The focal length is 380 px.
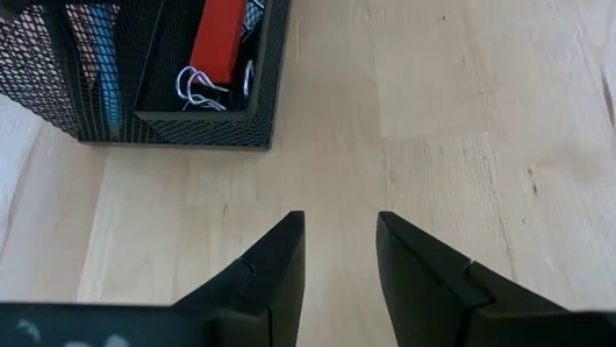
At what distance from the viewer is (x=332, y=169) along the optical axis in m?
0.173

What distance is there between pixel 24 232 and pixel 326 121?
0.523ft

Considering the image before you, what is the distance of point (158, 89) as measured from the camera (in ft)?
0.572

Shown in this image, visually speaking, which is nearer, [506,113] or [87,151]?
[506,113]

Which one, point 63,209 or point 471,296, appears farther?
point 63,209

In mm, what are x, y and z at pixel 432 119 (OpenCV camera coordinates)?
(58, -25, 176)

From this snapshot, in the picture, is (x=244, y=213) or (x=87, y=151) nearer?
(x=244, y=213)

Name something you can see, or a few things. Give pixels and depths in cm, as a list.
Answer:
- small red block (221, 37): 17.2 cm

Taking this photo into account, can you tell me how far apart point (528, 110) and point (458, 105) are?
0.030m

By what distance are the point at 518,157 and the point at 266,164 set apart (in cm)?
11.1

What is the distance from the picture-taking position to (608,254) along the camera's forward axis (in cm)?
14.6

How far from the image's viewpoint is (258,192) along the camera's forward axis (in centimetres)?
17.4

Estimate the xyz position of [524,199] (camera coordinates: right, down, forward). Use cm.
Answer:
(8.9, 1.1, 15.7)

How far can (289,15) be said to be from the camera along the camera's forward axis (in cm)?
20.9

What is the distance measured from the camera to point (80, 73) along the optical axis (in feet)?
0.484

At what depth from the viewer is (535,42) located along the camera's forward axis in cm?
18.3

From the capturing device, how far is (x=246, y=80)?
174mm

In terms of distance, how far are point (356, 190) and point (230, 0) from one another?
0.359 feet
